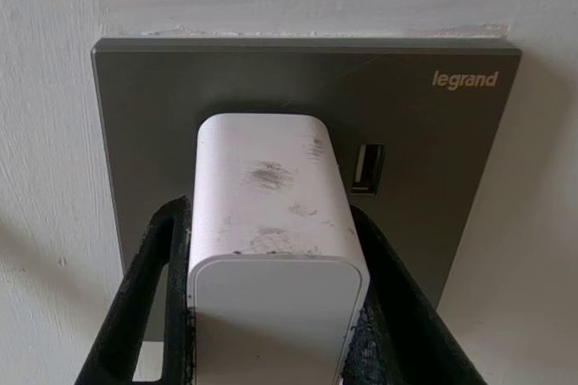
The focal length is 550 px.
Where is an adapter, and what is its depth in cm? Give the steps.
Position in the image: (273, 284)
Endpoints: (187, 292), (365, 296)
Size in pixels = √((365 - 187)² + (296 - 292)²) = 178 px
Physical size ≈ 3.0 cm
Depth = focal length · physical size / size in pixels = 550 · 3.0 / 178 = 9.3 cm
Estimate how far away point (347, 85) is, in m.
0.116
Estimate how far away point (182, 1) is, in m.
0.115
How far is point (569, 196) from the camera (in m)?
0.137
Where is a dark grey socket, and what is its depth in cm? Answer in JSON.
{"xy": [433, 183], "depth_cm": 13.0}
